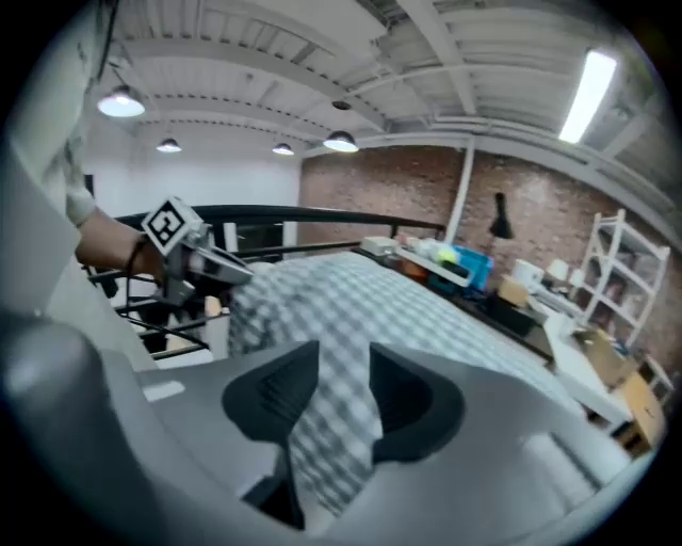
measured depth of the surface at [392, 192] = 123.3 in
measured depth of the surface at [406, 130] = 103.2 in
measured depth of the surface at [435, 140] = 86.9 in
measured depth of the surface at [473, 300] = 24.6 in
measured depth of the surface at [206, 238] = 8.8 in
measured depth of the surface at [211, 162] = 140.0 in
